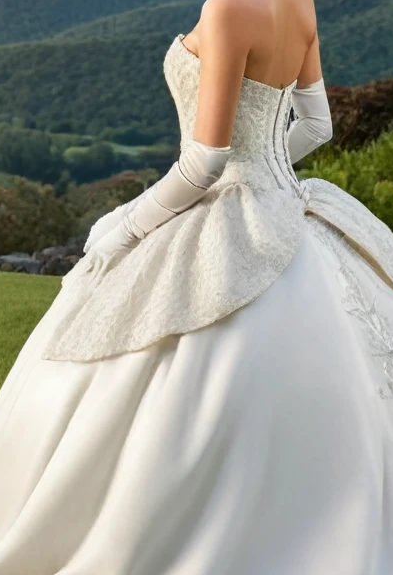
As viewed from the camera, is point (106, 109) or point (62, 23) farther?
point (62, 23)

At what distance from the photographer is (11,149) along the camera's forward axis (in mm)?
19387

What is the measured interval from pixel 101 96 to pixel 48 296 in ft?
45.2

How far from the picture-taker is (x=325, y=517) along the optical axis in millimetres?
3242

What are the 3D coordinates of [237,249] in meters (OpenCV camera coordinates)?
(0.13, -0.12, 3.38)

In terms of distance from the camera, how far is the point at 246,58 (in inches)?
131

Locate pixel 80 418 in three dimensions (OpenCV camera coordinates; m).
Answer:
(-0.35, 0.40, 3.34)

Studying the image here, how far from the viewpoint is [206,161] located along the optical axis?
3.32 metres

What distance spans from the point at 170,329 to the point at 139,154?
16.8 meters

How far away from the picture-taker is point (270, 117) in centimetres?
354

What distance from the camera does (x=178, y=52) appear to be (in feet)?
11.4

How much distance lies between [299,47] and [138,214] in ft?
2.55

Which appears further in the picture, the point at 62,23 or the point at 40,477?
the point at 62,23

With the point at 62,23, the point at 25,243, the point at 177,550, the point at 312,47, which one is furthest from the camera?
the point at 62,23

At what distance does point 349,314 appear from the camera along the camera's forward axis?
3.49 metres

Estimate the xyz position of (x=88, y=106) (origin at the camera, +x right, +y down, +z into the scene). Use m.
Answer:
(-2.25, -3.78, 22.49)

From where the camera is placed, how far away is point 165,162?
64.4 feet

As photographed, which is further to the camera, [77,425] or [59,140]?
[59,140]

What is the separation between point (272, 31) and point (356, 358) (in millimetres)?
1065

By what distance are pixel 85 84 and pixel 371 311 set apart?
2024cm

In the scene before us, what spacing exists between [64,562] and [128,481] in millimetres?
395

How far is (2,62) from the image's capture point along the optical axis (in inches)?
986

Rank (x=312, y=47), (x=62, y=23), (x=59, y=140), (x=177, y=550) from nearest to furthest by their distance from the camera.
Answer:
(x=177, y=550)
(x=312, y=47)
(x=59, y=140)
(x=62, y=23)
